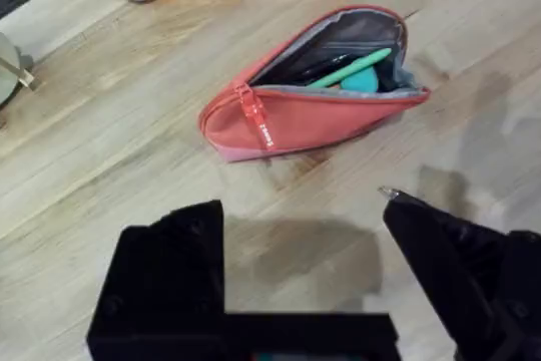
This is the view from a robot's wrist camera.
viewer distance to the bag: 14.3 in
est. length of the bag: 9.0 in
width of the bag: 4.4 in
